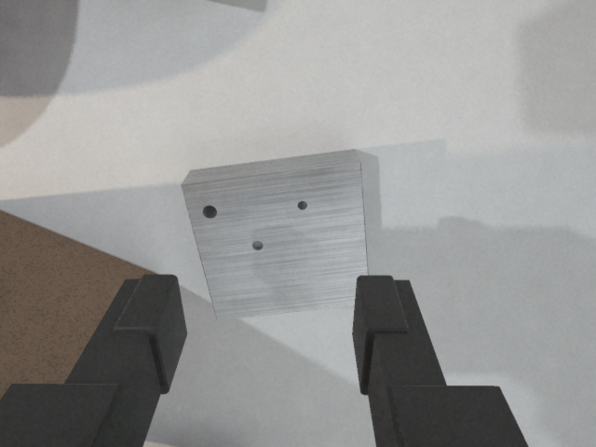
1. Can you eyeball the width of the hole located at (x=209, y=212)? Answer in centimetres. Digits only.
0.6
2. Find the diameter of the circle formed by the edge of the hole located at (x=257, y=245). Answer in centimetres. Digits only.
0.5
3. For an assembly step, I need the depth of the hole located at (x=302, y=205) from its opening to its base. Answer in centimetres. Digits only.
0.5
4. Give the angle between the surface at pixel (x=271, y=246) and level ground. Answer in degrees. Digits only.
0
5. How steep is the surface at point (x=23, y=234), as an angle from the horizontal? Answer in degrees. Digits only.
90
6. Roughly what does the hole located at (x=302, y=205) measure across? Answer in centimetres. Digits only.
0.4
